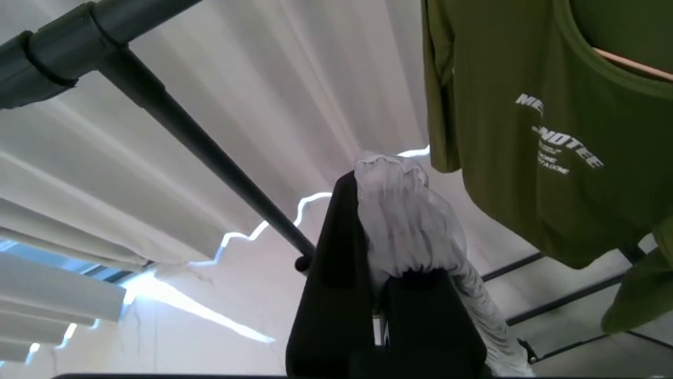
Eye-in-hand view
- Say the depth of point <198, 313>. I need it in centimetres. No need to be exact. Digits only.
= 143
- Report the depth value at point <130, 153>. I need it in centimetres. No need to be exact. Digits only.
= 102
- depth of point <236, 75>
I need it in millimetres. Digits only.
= 955
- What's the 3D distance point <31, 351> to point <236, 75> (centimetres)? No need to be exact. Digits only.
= 171
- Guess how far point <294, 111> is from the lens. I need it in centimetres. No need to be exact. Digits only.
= 111
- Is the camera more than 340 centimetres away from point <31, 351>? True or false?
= False
